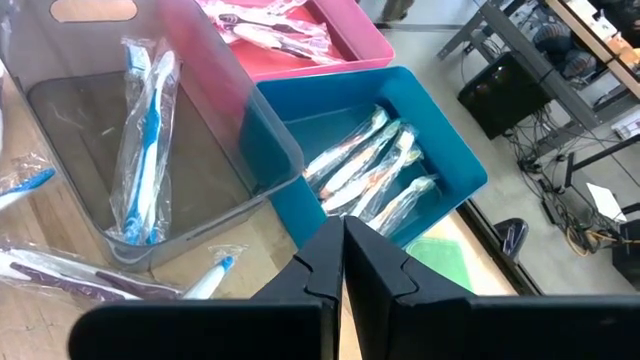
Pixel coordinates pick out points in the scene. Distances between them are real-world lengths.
How distant is pixel (611, 169) from pixel (140, 287)? Approx. 165.1 in.
Depth reading at pixel (611, 169)? Approx. 124.1 in.
Q: distance between pixel (399, 93) and pixel (482, 101)? Approx. 94.4 in.
How far off is pixel (140, 287) from whoever took this picture? Approx. 8.3 in.
Would pixel (399, 93) be more than 9.5 in from the camera in this shot? Write 1 for yes and 0 for no. 1
How much distance separates the camera from pixel (52, 46)? Approx. 9.5 in.
Compute the norm of the vector from pixel (52, 46) to pixel (412, 15). Approx. 126.7 in.
